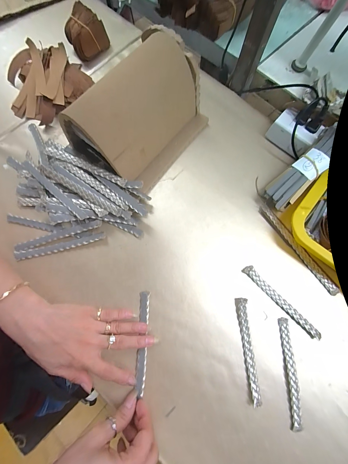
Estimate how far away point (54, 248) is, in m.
0.32
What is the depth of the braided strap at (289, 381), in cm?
28.3
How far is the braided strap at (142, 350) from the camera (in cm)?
29.0
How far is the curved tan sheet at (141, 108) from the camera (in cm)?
31.8
